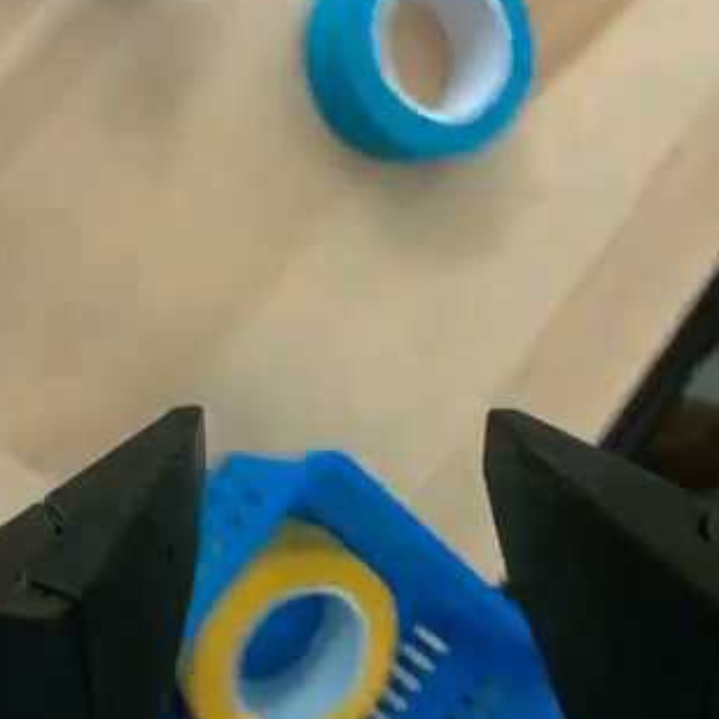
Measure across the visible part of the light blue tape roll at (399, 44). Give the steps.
Real size ≈ 6.5 cm
Opposite edges: (304, 51), (530, 36)
Size in the image = √((530 − 304)² + (51 − 36)²) = 226 px
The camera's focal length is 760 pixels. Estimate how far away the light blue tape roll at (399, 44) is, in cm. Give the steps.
Distance from the camera = focal length × real size ÷ size in the image = 760 × 6.5 ÷ 226 = 21.9 cm
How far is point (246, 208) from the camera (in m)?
0.218
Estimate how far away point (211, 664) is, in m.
0.194
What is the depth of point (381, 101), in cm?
20.2
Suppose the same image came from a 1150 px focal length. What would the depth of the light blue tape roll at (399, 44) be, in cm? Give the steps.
Distance from the camera = focal length × real size ÷ size in the image = 1150 × 6.5 ÷ 226 = 33.1 cm
